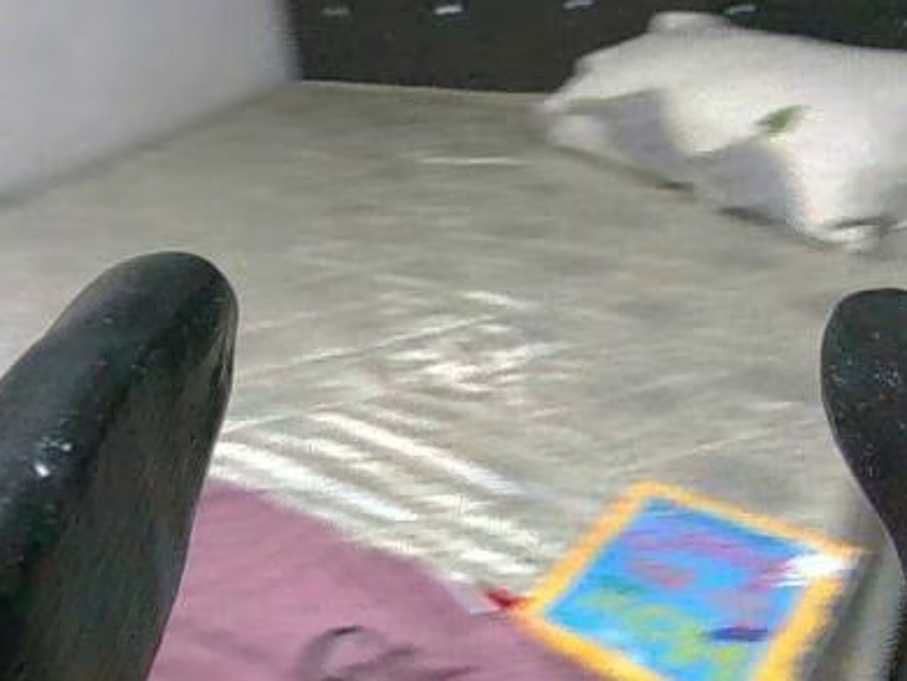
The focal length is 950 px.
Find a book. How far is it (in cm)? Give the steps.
Location: (694, 605)
Endpoints: (583, 541), (808, 653)
Span in the image = √((808 − 583)² + (653 − 541)²) = 251 px
Real span ≈ 15.9 cm
Distance from the camera = focal length × real span / span in the image = 950 × 15.9 / 251 = 60.2 cm
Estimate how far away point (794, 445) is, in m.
0.742
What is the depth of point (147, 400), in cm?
7.7
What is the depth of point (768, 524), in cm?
65.4
